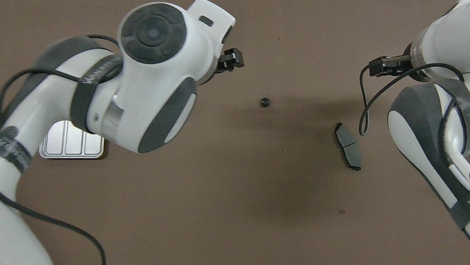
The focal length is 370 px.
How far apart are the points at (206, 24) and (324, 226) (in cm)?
54.1
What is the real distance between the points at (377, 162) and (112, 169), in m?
0.613
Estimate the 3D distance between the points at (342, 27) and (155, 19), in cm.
59.3
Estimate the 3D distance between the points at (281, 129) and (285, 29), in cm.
24.4
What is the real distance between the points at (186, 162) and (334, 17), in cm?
50.3
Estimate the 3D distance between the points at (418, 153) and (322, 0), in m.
0.582
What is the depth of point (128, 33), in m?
0.398
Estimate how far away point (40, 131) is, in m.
0.411
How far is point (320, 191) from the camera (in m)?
0.855
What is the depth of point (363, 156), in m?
0.863
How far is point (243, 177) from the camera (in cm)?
86.0
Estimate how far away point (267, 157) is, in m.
0.865
